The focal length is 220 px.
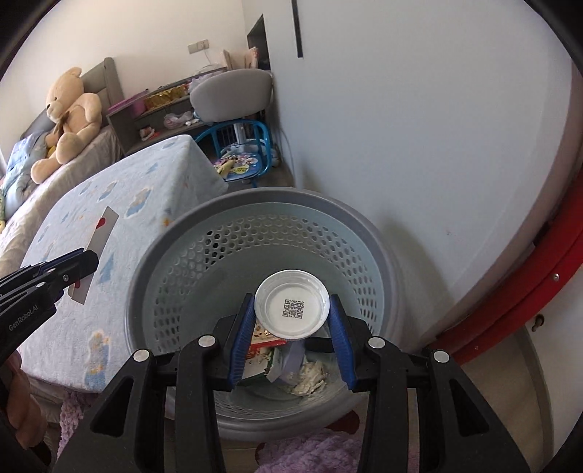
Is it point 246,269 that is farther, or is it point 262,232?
point 246,269

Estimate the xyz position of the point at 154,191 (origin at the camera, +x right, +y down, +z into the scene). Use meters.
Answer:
(-0.258, -0.098, 0.354)

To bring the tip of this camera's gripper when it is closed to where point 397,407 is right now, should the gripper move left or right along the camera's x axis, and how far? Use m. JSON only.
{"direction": "right", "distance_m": 0.028}

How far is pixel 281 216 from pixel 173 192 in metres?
0.211

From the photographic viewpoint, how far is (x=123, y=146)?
3.349 ft

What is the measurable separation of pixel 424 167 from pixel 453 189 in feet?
0.143

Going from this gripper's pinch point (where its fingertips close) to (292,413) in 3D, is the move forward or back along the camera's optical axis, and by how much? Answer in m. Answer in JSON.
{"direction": "back", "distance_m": 0.020}

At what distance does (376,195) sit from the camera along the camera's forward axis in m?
0.306

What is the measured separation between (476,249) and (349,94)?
279 millimetres

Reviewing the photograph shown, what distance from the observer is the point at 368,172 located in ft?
1.009

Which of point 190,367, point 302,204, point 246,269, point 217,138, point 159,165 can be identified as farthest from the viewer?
point 217,138

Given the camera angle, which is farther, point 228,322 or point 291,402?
point 291,402

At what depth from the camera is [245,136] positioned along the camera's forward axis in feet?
3.484

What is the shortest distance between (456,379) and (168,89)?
197.1 cm

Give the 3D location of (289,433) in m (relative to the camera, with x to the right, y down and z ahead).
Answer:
(-0.001, 0.114, 0.098)

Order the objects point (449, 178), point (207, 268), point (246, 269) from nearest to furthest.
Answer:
point (449, 178), point (207, 268), point (246, 269)

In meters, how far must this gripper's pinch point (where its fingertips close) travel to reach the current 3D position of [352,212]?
0.133

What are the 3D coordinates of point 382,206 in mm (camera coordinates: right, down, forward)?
(128, -53, 296)

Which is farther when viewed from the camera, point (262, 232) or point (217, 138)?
point (217, 138)

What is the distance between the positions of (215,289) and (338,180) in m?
0.313

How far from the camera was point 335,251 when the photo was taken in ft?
0.888

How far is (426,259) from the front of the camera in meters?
0.220

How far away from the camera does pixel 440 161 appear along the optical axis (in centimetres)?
16.2

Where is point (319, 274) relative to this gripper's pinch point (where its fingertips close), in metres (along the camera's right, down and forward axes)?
(0.038, 0.007, 0.187)

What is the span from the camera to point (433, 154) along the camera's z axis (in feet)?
0.549

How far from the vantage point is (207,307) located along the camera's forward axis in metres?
0.307

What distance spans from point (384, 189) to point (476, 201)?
6.03 inches
